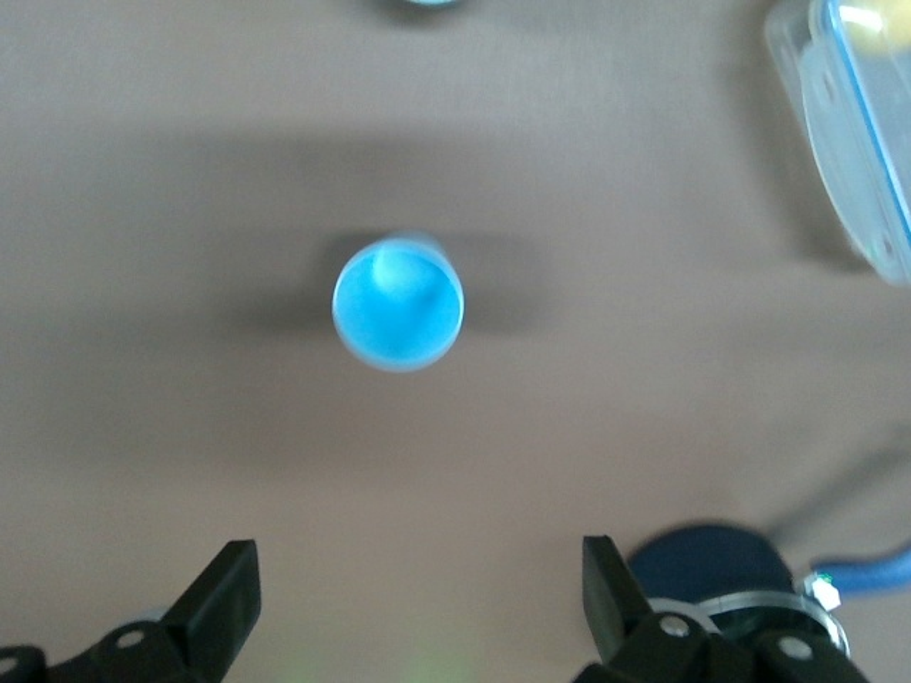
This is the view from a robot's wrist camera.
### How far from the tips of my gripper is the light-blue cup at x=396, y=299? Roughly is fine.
25 cm.

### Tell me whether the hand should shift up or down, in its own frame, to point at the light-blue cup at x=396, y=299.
Up.

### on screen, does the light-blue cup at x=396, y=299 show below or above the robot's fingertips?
Above.

